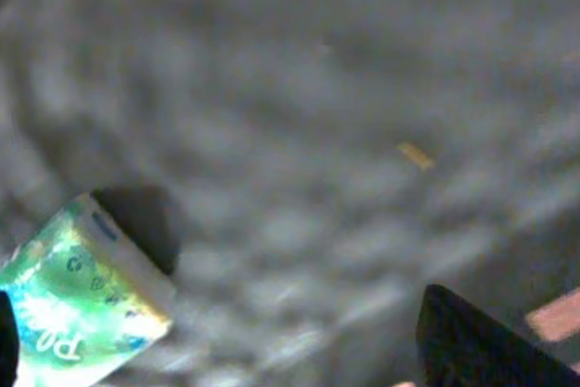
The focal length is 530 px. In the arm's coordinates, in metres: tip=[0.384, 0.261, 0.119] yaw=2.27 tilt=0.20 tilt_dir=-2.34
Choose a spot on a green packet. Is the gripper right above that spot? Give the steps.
Green packet: at (91, 293)
Spot straight below the gripper: (224, 159)
Offset right in the picture: about -0.042 m
Offset up in the picture: about -0.036 m
Picture right, in the arm's axes = (cos(yaw), sin(yaw)) = (cos(2.27), sin(2.27)) = (-0.644, 0.765)
Picture up, in the arm's axes = (-sin(yaw), cos(yaw)) = (-0.765, -0.644)
Move = offset right * picture right + offset up * picture up = -0.042 * (-0.644, 0.765) + (-0.036) * (-0.765, -0.644) = (0.055, -0.009) m
New position = tip + move = (0.384, 0.261) + (0.055, -0.009) = (0.439, 0.252) m
Length of the move = sqrt(0.055^2 + (-0.009)^2) = 0.056 m
Lined up (within 0.02 m)? 0.056 >= 0.02, so no
